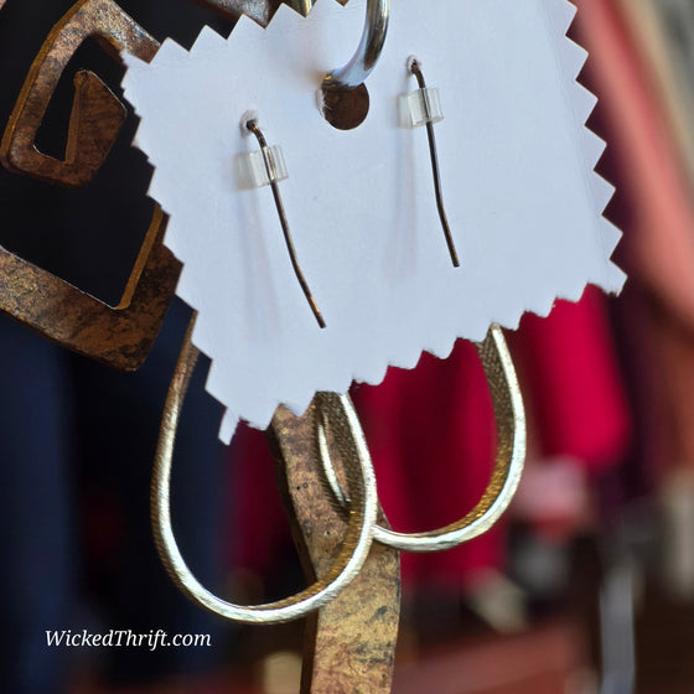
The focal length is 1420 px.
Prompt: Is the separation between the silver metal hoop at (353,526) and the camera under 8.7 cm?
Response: no

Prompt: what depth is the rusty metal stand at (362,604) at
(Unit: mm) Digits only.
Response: 168

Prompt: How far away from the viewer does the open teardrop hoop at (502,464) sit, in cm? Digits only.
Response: 17.0

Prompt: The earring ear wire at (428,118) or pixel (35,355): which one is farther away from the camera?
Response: pixel (35,355)

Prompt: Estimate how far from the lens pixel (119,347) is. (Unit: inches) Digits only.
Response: 6.2

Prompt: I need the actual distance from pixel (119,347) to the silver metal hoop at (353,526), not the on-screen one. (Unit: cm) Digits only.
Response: 3.3

